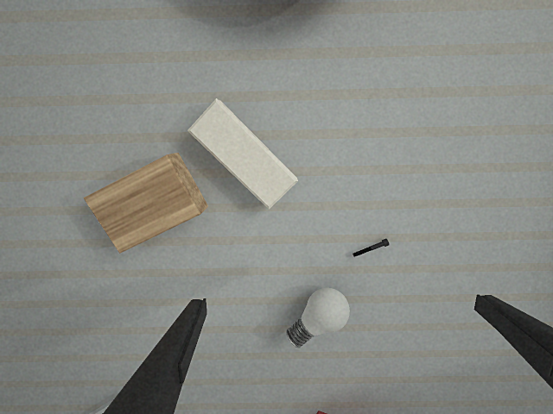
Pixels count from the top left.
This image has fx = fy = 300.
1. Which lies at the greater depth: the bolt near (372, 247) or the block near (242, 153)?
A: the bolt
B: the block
A
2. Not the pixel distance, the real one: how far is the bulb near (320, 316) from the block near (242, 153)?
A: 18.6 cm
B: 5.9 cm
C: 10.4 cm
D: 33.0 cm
C
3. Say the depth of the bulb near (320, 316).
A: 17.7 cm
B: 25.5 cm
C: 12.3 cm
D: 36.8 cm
A
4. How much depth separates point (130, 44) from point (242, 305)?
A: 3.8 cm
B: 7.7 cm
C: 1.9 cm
A
